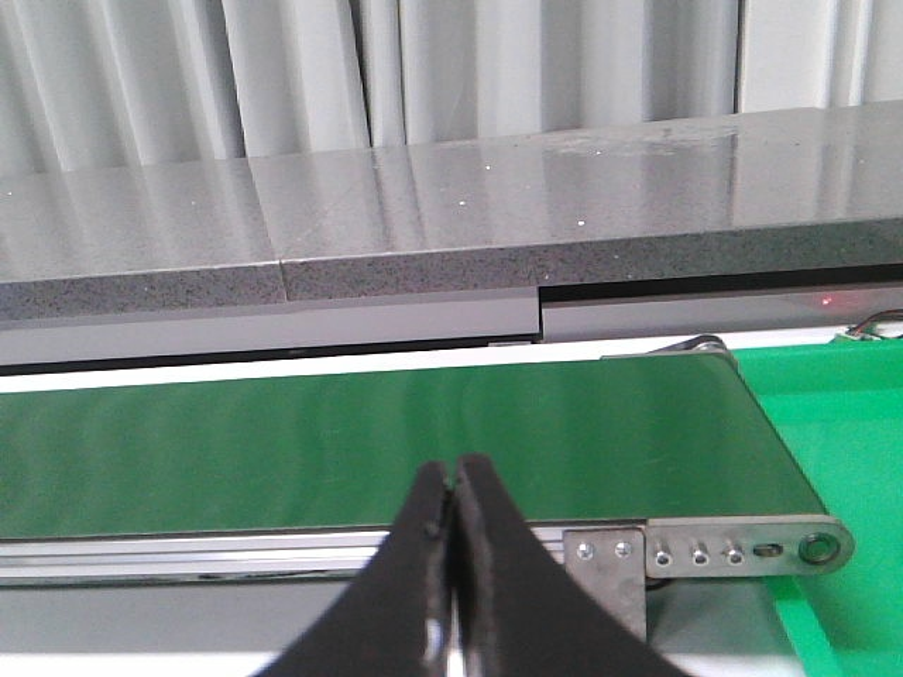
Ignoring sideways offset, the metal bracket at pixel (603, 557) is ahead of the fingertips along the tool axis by 15cm.
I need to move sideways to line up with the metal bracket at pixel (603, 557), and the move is 6cm to the right.
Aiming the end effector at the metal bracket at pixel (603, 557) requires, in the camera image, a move down.
